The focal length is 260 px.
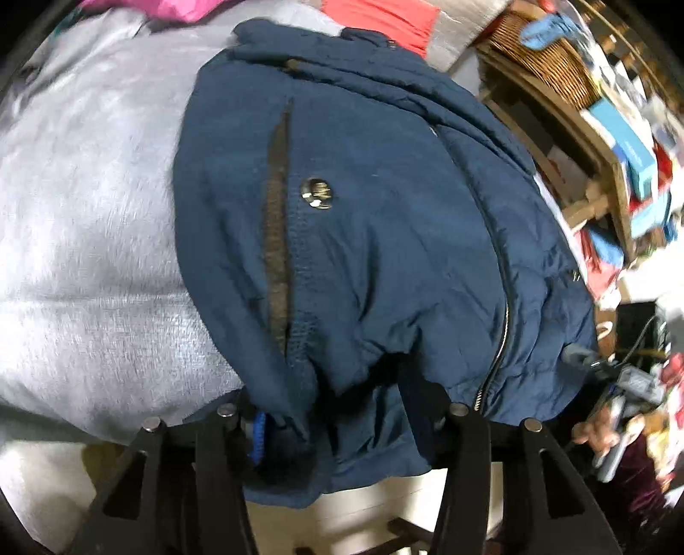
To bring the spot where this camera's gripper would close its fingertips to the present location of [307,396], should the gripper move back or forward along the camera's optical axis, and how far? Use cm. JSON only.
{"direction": "back", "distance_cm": 3.4}

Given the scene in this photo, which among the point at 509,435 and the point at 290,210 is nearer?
the point at 509,435

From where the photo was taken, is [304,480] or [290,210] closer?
[304,480]

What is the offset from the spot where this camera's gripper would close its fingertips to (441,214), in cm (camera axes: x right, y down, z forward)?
(5.6, -7.8, 0.2)

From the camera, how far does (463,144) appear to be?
16.6cm

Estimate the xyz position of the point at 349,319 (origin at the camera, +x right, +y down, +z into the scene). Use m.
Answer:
(0.004, 0.011, 0.105)

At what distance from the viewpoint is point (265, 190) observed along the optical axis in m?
0.11

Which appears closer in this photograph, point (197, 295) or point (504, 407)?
point (197, 295)

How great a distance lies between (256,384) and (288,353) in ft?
0.06

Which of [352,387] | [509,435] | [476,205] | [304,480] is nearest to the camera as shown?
[509,435]

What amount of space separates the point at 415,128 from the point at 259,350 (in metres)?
0.17

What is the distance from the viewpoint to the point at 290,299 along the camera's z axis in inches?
3.94

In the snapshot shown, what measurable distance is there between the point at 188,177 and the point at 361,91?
14.0 cm

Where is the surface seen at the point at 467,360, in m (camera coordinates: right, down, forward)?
(0.062, 0.033, 0.115)

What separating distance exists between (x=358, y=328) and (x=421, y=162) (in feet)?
0.37

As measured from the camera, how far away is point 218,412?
70mm

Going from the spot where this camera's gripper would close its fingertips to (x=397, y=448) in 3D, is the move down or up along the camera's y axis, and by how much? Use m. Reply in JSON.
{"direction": "down", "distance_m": 0.038}

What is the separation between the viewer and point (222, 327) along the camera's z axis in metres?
0.09

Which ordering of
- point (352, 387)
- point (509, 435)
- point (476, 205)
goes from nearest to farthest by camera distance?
1. point (509, 435)
2. point (352, 387)
3. point (476, 205)

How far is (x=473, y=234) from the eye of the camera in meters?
0.14

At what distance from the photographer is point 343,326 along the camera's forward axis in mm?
103

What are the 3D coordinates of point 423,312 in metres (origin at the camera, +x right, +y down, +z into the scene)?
(0.038, 0.009, 0.115)

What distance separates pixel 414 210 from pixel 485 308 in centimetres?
6.4

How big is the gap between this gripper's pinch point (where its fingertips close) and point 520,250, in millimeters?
137

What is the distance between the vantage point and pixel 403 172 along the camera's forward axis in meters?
0.14

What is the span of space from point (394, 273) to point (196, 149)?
0.421 feet

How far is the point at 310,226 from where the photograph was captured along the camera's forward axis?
0.11m
